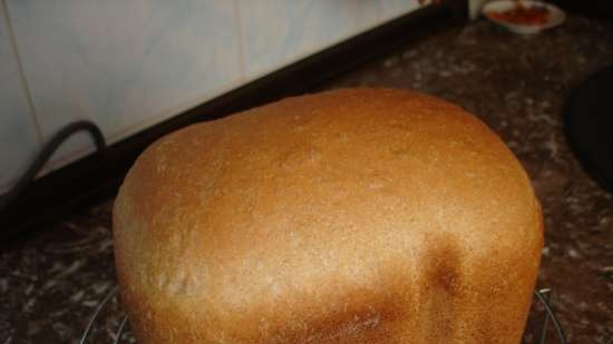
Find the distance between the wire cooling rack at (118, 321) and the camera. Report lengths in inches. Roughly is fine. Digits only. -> 21
